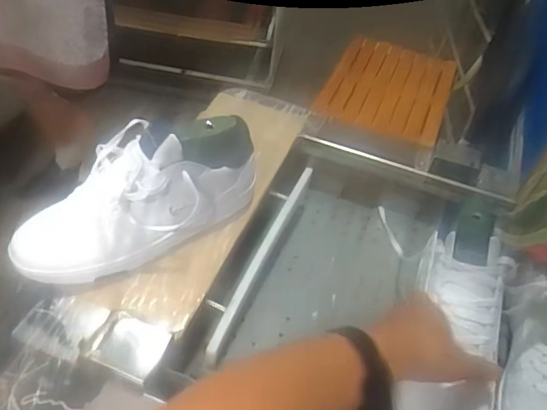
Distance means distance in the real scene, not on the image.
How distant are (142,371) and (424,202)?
1.608 feet

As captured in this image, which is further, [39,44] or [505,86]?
[39,44]

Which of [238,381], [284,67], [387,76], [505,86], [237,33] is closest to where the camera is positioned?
[238,381]

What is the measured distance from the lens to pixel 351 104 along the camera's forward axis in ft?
3.502

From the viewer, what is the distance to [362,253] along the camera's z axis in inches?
27.53

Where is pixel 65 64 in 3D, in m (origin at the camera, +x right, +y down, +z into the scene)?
(-0.519, -0.352, 1.219)

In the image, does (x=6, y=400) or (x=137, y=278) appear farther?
(x=137, y=278)

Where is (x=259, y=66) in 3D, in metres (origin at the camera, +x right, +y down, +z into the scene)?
(-0.056, -0.551, 1.938)

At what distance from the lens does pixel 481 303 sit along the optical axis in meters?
0.505

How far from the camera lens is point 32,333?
49.9 centimetres

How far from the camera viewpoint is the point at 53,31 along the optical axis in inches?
44.80

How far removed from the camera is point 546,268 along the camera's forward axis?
52.8 cm

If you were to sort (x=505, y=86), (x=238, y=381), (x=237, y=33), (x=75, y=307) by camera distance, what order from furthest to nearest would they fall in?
1. (x=237, y=33)
2. (x=505, y=86)
3. (x=75, y=307)
4. (x=238, y=381)

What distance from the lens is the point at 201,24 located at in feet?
6.024

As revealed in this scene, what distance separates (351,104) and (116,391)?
2.594 ft

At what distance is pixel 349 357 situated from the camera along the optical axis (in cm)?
33.2

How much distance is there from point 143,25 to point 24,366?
5.246 feet

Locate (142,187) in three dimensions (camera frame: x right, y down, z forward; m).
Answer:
(-0.142, -0.019, 0.529)

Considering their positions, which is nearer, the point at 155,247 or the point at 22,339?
the point at 22,339

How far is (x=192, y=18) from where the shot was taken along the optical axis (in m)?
1.841

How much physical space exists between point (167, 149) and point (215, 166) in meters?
0.076

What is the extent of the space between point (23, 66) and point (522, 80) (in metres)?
1.139

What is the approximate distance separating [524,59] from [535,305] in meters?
0.564
